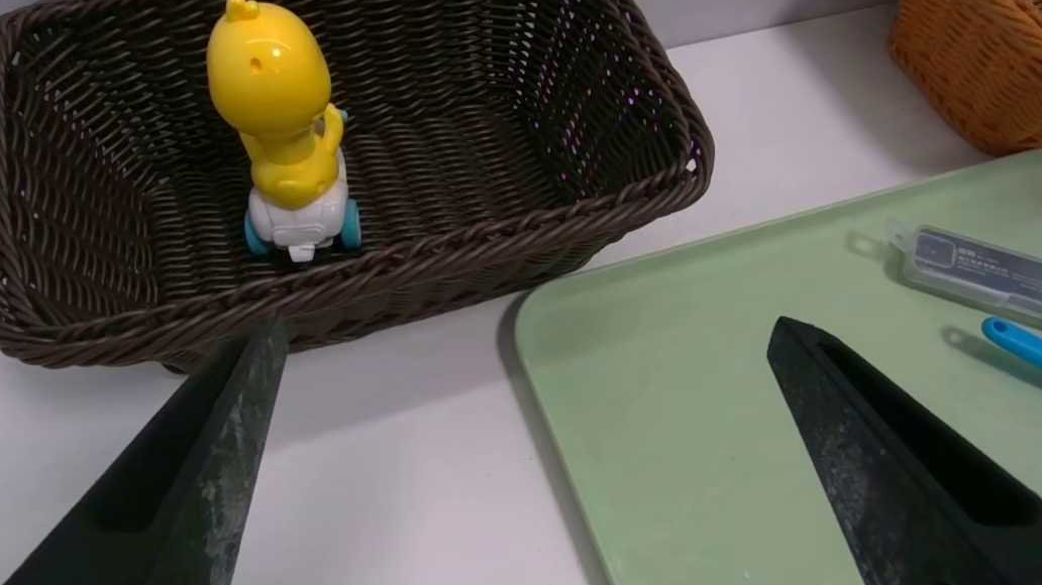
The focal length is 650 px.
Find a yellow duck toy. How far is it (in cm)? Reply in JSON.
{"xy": [281, 139], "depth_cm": 29.3}
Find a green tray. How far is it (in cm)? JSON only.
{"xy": [739, 491], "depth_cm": 30.4}
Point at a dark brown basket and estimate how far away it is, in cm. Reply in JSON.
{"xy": [637, 189], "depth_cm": 26.6}
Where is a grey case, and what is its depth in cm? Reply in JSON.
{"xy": [1011, 279], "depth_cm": 34.3}
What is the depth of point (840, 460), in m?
0.099
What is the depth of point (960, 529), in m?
0.074
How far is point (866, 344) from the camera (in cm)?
34.1
